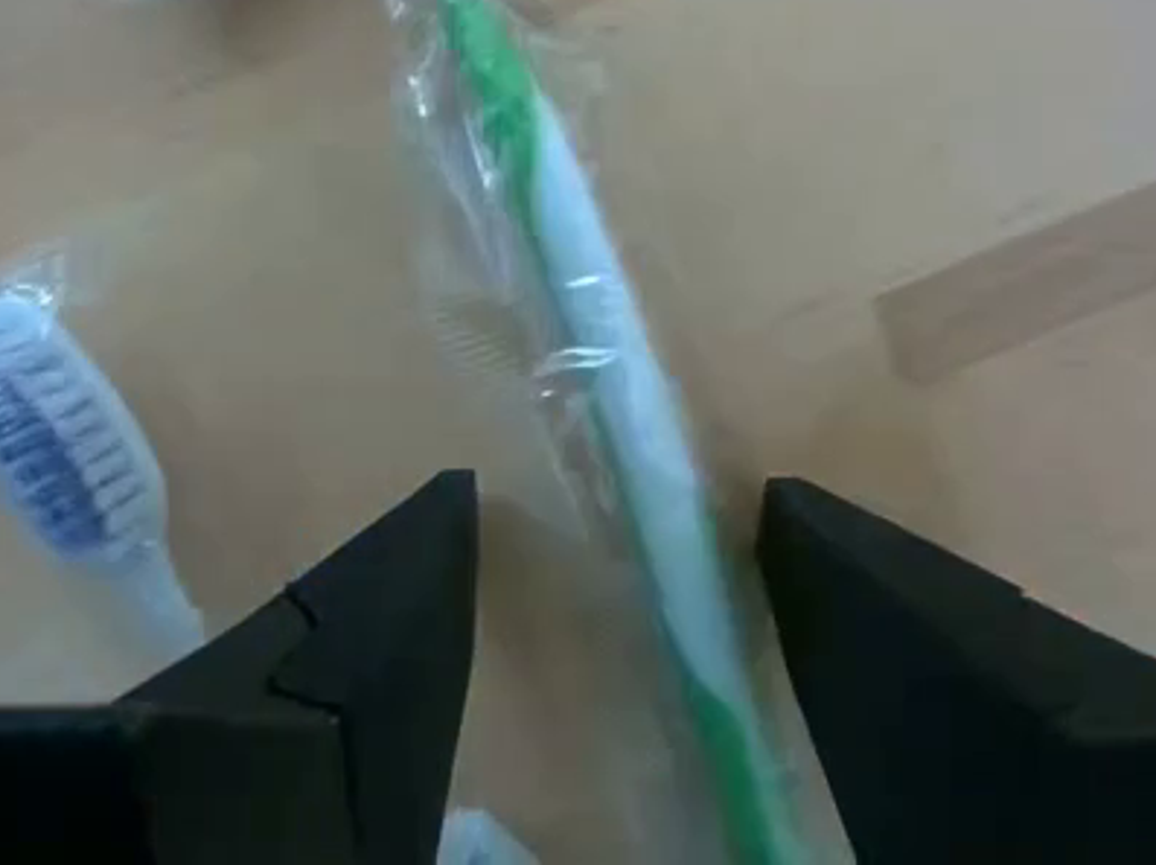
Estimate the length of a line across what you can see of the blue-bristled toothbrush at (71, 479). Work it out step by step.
Real size: about 1.5 cm
Opposite edges: (20, 515), (142, 430)
Size in pixels = sqrt((142 - 20)^2 + (515 - 430)^2) = 149 px
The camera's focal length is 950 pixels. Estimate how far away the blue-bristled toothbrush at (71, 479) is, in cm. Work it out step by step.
Distance = focal length * real size / size in pixels = 950 * 1.5 / 149 = 9.6 cm
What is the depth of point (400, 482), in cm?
10.8
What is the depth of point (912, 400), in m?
0.106
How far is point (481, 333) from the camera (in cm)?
10.8
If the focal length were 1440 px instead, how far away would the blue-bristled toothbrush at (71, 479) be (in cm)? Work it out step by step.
Distance = focal length * real size / size in pixels = 1440 * 1.5 / 149 = 14.5 cm
